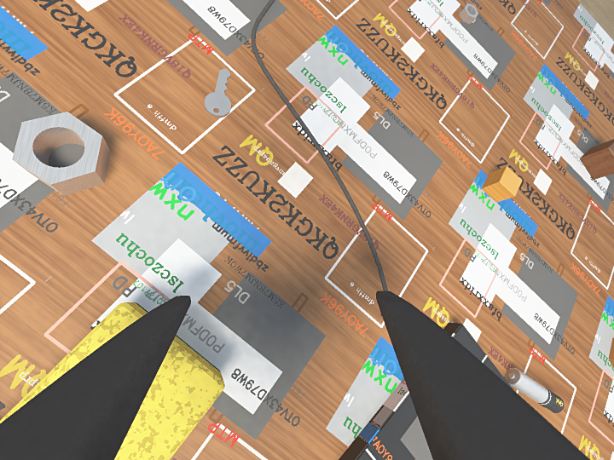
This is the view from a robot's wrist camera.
Would the gripper still be short of the battery after advancing 0.03 metres in the direction it points? Answer yes or no.
yes
Would the gripper still be short of the cube @ (599, 160) after advancing 0.42 metres in the direction it points? Answer yes or no.
no
Would the gripper still be short of the point at (2, 32) after advancing 0.07 metres in the direction it points? Answer yes or no.
yes
Would the gripper still be short of the cube @ (501, 184) after advancing 0.2 metres in the direction it points? Answer yes or no.
no
Would the gripper still be short of the key after advancing 0.2 metres in the direction it points? Answer yes or no.
no
Would the gripper still be short of the nut @ (54, 136) after advancing 0.09 metres in the direction it points? Answer yes or no.
no
In the approach direction, what's the distance between the fingertips and the nut @ (468, 14) (meters)? Tell me briefly.
0.261 metres more.
